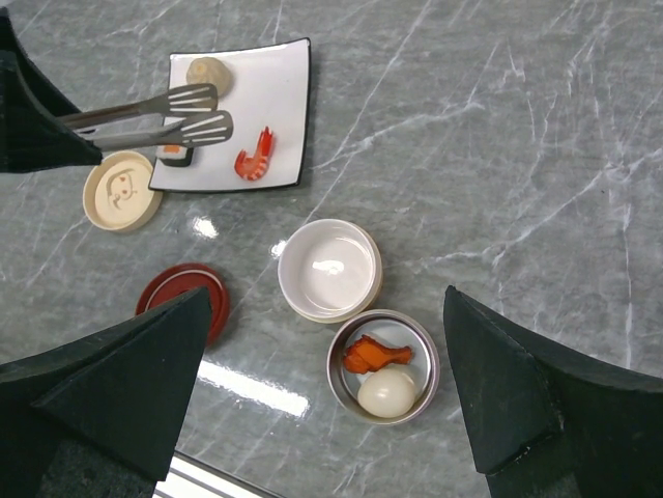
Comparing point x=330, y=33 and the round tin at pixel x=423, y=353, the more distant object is point x=330, y=33.
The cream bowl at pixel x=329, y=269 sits 0.484m from the camera.
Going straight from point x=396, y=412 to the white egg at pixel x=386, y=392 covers 0.021m.
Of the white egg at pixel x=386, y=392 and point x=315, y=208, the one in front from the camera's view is the white egg at pixel x=386, y=392.
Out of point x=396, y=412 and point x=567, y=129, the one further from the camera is point x=567, y=129.
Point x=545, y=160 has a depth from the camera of 0.475m.
